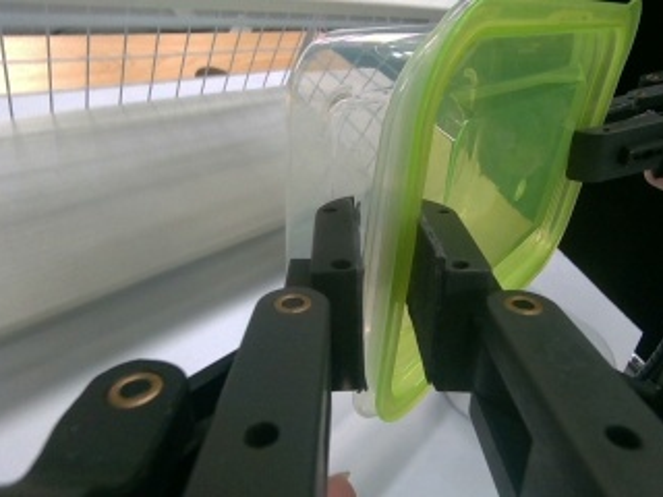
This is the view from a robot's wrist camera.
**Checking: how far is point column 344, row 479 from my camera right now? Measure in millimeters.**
About 283 mm

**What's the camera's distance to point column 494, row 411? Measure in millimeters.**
About 77 mm

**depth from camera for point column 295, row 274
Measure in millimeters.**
About 91 mm

